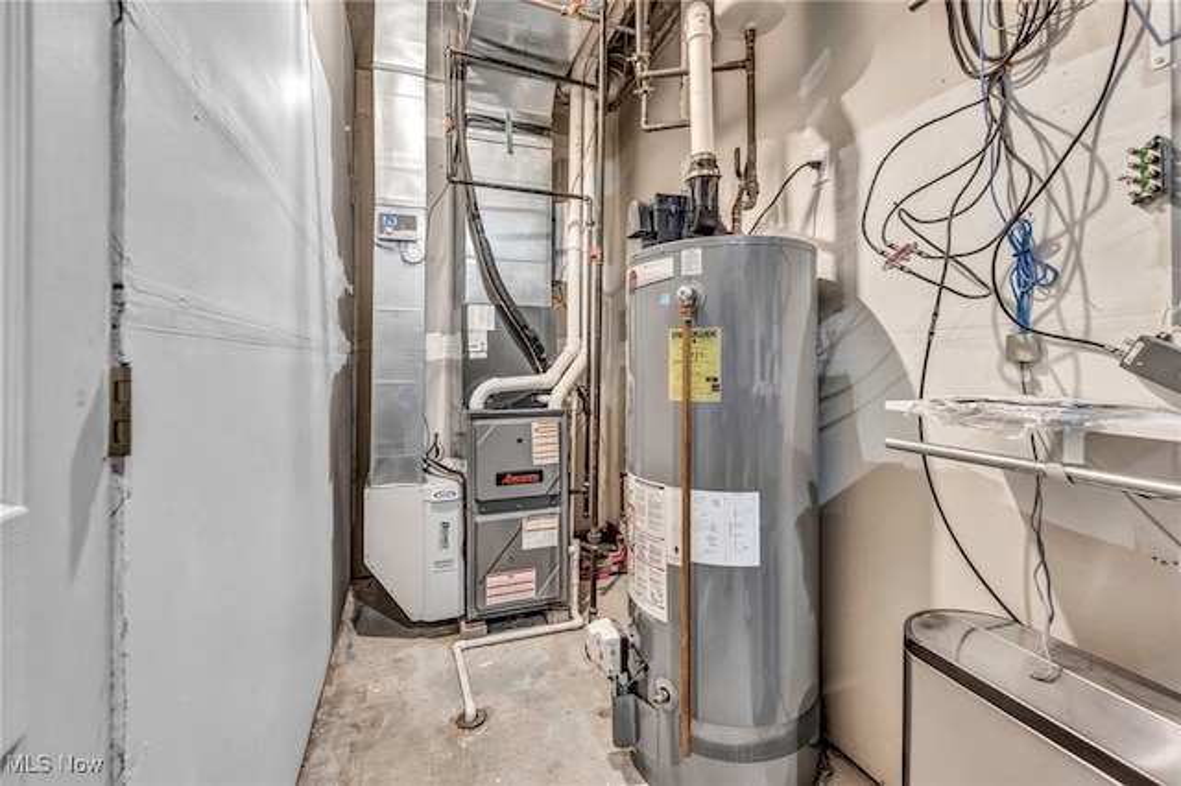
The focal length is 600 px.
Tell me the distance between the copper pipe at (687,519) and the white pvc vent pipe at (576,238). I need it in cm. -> ~142.7 centimeters
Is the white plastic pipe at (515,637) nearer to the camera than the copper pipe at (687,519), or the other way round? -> the copper pipe
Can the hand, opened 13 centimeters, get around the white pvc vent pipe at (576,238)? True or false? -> true
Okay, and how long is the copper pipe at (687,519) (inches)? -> ~39.9 inches
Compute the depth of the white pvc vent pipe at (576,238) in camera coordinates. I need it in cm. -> ~240.1 centimeters
